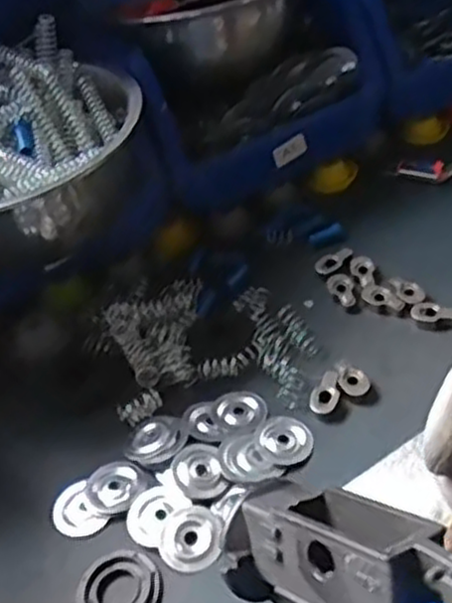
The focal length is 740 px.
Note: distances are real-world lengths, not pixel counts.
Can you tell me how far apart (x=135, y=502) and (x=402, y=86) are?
38.7cm

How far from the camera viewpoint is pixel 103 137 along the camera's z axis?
1.709 feet

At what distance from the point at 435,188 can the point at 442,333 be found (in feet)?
0.56

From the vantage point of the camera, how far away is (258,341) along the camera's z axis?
0.51 metres

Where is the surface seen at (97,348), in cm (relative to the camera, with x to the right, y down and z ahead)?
(-8.8, 3.2, 52.7)

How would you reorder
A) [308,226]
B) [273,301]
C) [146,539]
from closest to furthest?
[146,539]
[273,301]
[308,226]

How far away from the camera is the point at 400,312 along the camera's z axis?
515 millimetres

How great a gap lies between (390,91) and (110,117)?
0.771ft

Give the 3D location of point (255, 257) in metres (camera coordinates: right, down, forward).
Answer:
(0.024, -0.035, 0.582)

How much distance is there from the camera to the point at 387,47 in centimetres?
57.7

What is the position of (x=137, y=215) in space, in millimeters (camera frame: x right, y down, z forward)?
(-67, -66, 568)

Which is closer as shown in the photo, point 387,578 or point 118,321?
point 387,578

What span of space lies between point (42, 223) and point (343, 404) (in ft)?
0.75

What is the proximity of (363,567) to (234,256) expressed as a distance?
364 millimetres

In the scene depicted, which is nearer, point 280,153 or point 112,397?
point 112,397

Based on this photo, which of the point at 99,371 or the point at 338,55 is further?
the point at 338,55

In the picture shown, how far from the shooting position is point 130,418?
1.590 feet

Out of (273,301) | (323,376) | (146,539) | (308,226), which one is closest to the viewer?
(146,539)

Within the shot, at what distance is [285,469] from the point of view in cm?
45.0

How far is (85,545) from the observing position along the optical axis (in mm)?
438

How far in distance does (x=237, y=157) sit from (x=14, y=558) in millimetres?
318

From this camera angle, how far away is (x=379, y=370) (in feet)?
1.60

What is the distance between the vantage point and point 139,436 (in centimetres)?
47.9
